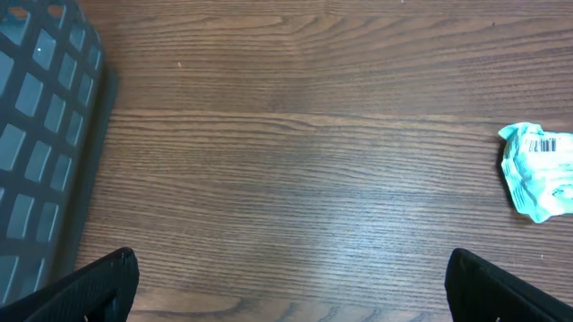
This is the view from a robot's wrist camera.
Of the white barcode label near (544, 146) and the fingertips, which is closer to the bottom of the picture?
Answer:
the fingertips
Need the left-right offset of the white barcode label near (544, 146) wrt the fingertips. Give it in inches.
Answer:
7.9in to the right
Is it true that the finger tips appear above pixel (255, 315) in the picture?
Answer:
yes
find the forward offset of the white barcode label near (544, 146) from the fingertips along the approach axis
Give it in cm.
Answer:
13.6cm
